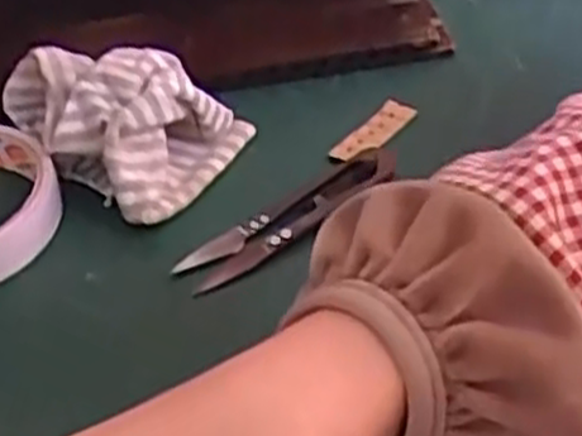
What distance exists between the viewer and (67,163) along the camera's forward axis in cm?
41.7

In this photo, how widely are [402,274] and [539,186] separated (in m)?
0.048

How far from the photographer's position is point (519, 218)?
25.1 centimetres

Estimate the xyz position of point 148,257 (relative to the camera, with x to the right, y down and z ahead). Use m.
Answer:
(-0.055, 0.015, 0.385)

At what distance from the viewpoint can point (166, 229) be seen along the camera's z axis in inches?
15.52

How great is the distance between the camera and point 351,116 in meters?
0.454

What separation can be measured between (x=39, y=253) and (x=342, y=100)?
162 millimetres

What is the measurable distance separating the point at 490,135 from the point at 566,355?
271 mm

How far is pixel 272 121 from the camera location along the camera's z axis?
44.3 centimetres

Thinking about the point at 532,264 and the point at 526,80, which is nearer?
the point at 532,264

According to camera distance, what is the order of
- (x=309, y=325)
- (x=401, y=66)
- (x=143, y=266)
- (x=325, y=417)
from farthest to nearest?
(x=401, y=66) > (x=143, y=266) > (x=309, y=325) > (x=325, y=417)

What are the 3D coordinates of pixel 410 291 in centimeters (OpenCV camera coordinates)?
(2.8, 1.7, 23.4)

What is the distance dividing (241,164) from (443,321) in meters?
0.205

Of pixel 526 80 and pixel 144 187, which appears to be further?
pixel 526 80

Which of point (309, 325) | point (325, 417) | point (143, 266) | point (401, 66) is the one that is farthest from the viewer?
point (401, 66)

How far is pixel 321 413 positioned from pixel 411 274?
41 mm

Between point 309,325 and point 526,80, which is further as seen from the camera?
point 526,80

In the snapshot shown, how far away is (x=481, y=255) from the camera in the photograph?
236 millimetres

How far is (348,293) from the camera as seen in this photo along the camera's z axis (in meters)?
0.243

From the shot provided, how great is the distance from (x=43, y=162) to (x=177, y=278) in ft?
0.259

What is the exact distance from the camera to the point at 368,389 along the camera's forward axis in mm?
225

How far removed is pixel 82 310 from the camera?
36.6cm

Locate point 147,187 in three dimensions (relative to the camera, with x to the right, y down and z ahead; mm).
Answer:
(-56, -12, 385)
